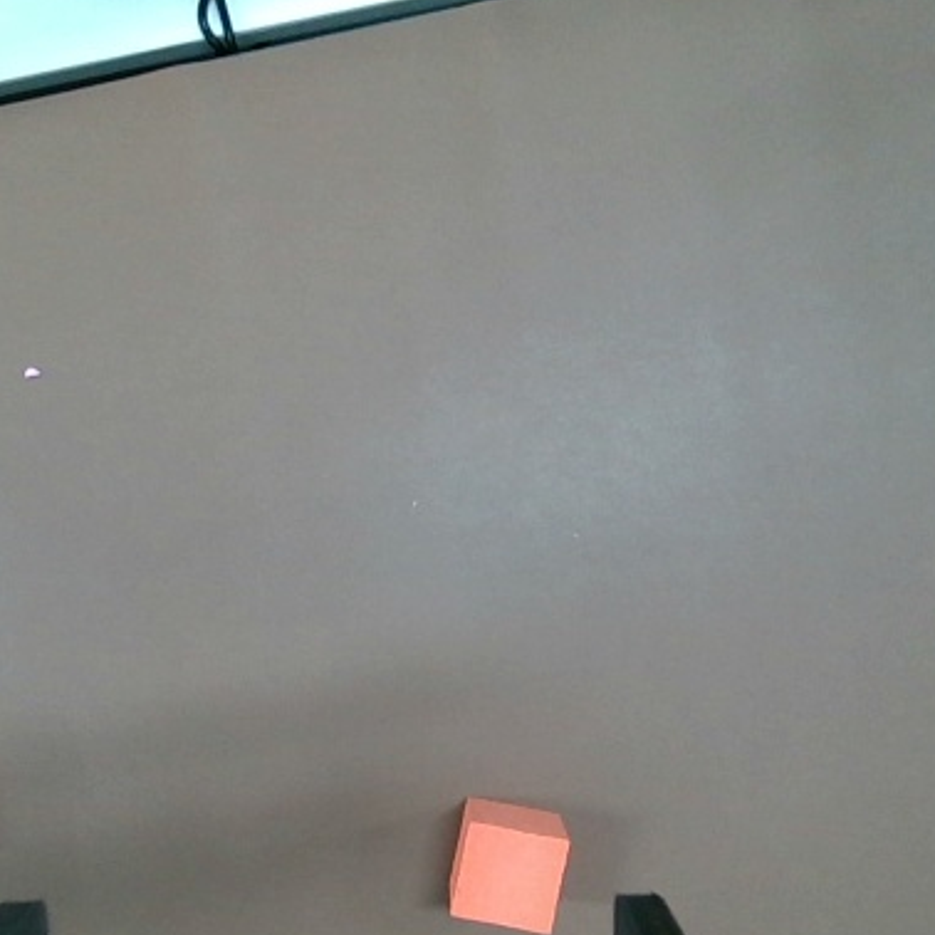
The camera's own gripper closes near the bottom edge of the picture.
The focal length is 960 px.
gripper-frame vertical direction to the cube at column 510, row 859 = Down
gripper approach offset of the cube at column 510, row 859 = 39.3 cm
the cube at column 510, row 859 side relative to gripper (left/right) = Right
